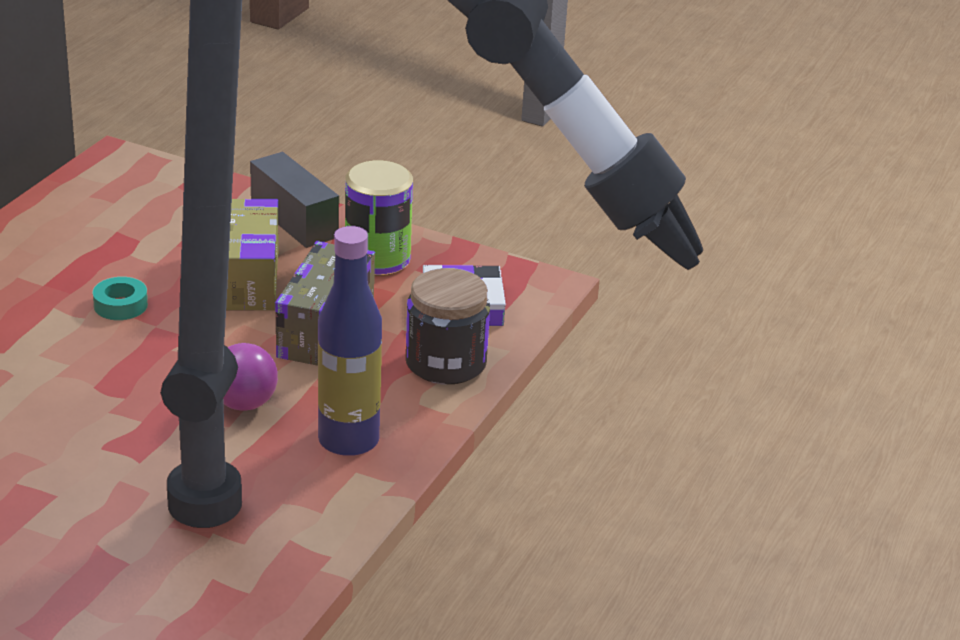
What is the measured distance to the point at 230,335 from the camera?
1.97m

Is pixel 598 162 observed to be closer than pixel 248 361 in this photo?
Yes

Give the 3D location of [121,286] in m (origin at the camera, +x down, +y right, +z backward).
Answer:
(-0.036, -0.385, -2.007)

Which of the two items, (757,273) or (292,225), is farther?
(757,273)

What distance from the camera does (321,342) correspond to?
1.75 meters

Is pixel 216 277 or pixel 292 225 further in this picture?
pixel 292 225

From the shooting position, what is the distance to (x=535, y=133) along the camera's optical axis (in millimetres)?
3702

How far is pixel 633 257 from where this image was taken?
3.33m

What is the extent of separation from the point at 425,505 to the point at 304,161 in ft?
6.12

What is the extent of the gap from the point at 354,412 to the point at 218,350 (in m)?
0.20

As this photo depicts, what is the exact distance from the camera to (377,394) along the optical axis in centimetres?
178.6

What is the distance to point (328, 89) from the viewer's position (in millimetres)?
3818

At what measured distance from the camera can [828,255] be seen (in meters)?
3.37

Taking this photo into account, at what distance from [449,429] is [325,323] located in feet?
0.63

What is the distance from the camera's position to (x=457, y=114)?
12.314ft

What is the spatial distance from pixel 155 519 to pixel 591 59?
2.46 m

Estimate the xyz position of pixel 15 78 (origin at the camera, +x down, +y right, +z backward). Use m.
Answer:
(-0.286, -0.551, -2.213)
